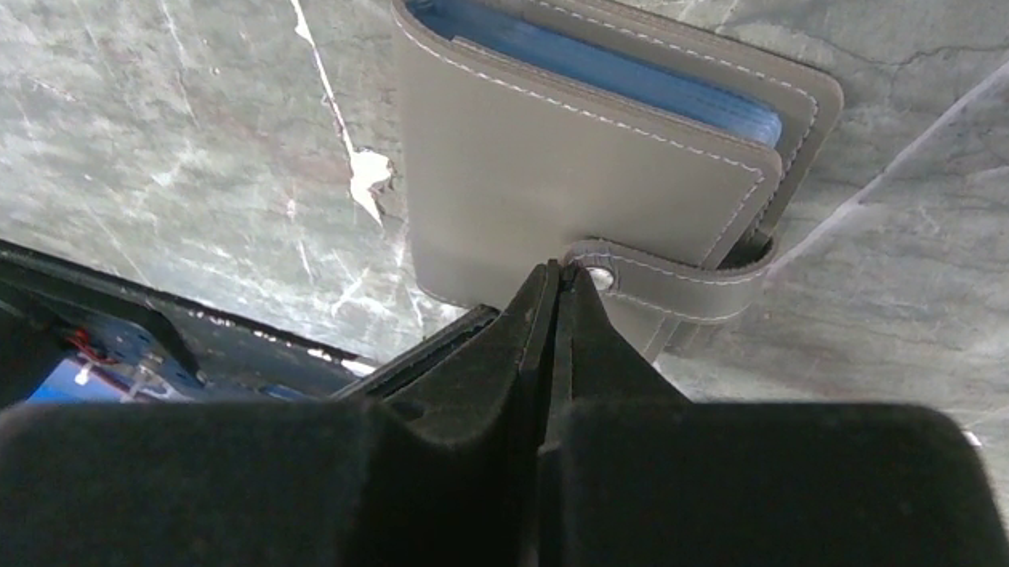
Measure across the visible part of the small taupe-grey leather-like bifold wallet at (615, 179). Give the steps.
Real size ≈ 8.2 cm
Edges: (403, 110), (772, 230)
Size in pixels = √((772 - 403)² + (230 - 110)²) = 388 px
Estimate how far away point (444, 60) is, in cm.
12.8
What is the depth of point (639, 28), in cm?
12.2
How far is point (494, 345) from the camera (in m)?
0.097
